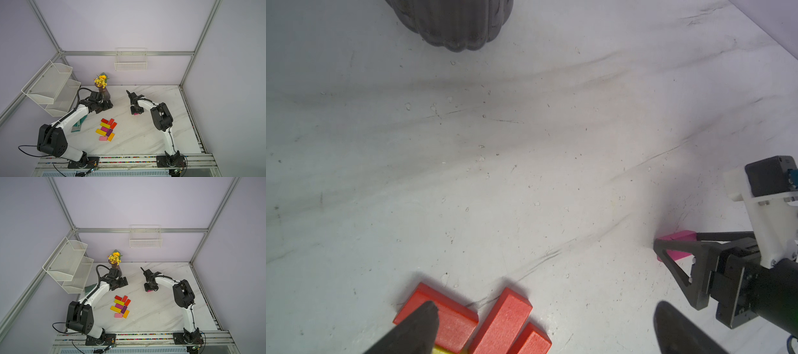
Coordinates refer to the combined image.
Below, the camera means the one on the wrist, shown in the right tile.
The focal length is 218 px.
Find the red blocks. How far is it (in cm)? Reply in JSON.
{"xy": [502, 325], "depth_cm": 19.9}
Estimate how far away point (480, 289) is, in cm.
20.6
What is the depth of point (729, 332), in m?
0.361
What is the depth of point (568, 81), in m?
0.237
